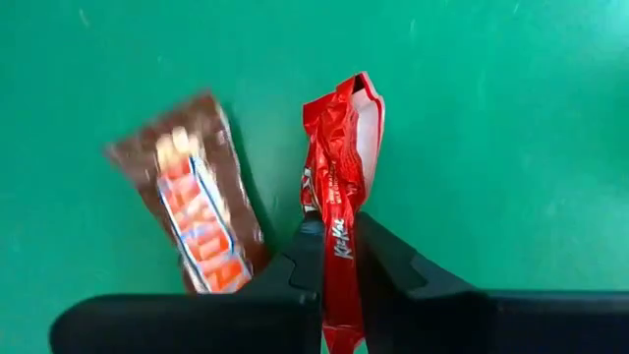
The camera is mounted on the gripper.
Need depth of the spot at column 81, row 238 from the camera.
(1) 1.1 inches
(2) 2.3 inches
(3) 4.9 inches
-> (3) 4.9 inches
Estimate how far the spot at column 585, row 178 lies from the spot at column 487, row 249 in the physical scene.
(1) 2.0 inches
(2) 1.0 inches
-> (1) 2.0 inches
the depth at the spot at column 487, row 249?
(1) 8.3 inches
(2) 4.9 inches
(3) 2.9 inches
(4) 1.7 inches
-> (2) 4.9 inches
